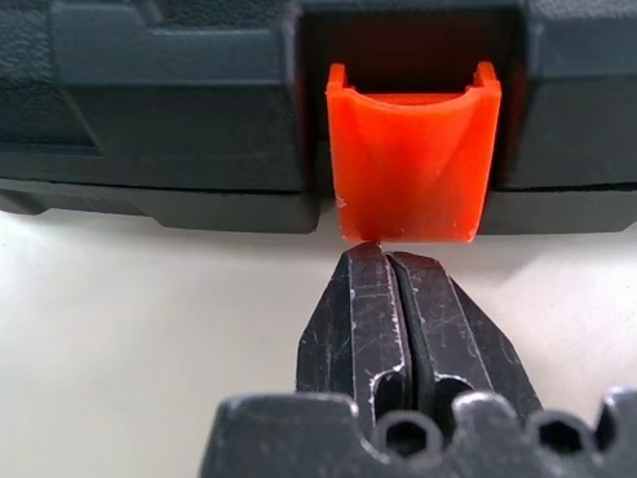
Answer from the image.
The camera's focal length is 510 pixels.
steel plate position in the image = No steel plate in this image.
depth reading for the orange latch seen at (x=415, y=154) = 0.082 metres.
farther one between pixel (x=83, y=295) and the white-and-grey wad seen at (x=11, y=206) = Not in the image.
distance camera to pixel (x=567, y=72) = 0.071 metres.
